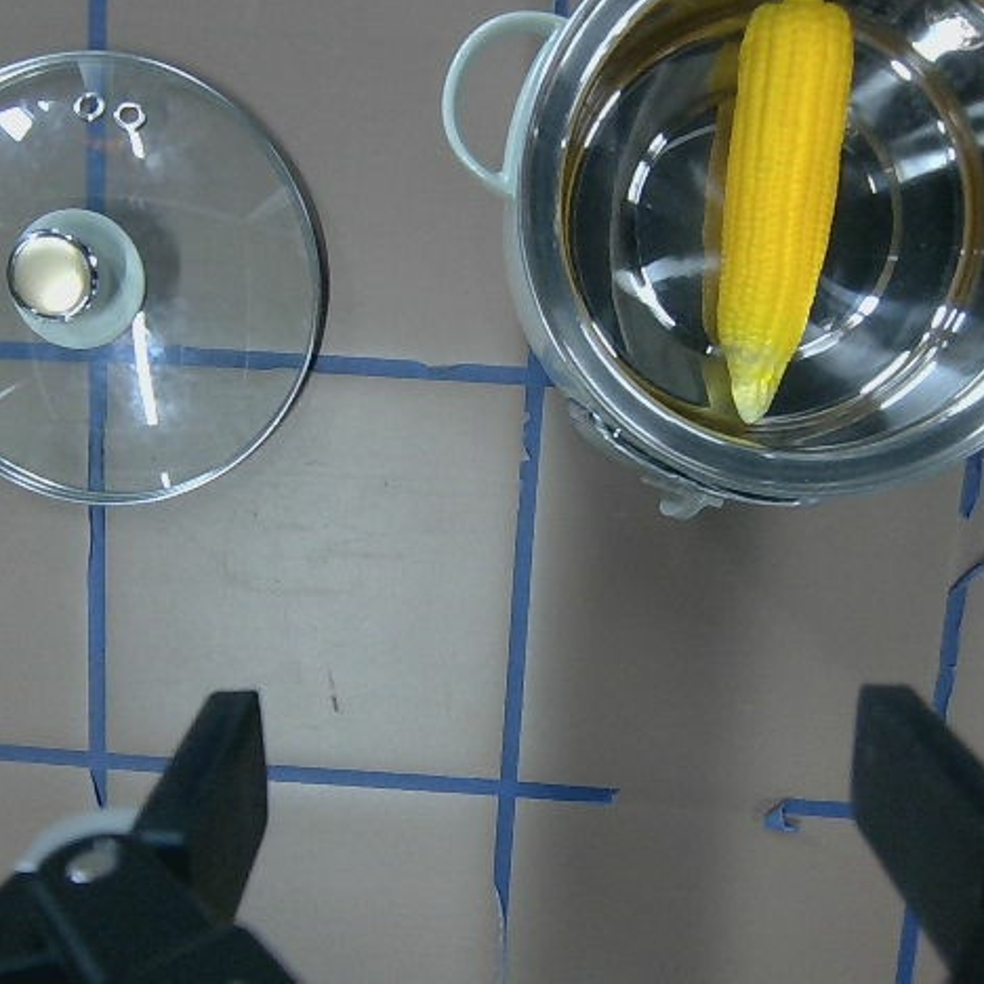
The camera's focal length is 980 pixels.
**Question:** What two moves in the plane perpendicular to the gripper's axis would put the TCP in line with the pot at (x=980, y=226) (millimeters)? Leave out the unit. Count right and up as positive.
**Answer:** (197, 89)

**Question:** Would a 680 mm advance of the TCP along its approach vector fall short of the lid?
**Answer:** no

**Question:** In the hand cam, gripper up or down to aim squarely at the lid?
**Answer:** up

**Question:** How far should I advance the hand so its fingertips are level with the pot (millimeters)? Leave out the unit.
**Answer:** 297

